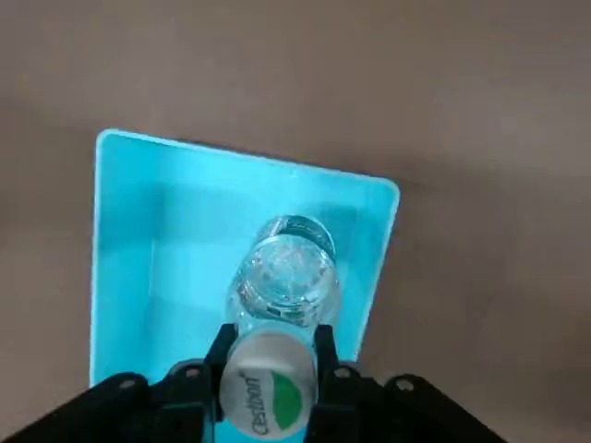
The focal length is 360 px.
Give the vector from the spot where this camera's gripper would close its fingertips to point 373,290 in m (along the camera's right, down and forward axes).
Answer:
(0.072, 0.003, 0.144)

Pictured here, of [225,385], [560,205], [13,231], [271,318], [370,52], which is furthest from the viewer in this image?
[13,231]

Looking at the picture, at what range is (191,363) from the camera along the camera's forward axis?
114 millimetres

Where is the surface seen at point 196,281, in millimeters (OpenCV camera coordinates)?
(-116, 63, 411)

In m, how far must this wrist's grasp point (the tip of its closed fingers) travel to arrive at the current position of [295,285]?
0.032

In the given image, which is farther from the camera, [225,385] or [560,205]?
[560,205]

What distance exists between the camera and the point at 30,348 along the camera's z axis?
1.468 ft

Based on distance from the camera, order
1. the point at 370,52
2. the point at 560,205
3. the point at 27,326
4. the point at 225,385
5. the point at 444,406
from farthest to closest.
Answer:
the point at 27,326 > the point at 560,205 > the point at 370,52 > the point at 225,385 > the point at 444,406

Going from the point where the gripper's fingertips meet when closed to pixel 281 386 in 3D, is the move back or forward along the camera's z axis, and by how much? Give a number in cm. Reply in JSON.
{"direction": "back", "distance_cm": 3.7}

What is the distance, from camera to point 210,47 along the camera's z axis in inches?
13.67

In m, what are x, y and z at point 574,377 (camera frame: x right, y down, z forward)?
(0.334, 0.182, 0.428)

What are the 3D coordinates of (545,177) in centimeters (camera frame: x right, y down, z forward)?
(25.7, -5.1, 36.7)

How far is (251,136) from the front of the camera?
0.368 meters

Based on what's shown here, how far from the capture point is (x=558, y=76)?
342 millimetres

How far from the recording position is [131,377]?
0.106 meters

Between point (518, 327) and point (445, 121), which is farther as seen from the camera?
point (518, 327)

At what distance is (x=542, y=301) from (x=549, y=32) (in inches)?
10.99

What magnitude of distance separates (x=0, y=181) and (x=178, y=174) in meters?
0.201

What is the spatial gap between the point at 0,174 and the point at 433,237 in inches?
18.85

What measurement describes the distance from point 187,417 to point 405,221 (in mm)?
339

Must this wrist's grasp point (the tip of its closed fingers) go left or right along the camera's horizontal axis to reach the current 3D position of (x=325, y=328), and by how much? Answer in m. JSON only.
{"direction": "right", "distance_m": 0.020}

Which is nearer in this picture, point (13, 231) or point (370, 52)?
point (370, 52)

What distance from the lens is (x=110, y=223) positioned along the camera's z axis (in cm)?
31.0

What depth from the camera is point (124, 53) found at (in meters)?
0.351

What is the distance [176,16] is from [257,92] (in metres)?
0.103

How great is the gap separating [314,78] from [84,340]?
16.19 inches

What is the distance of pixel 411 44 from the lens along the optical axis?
0.340m
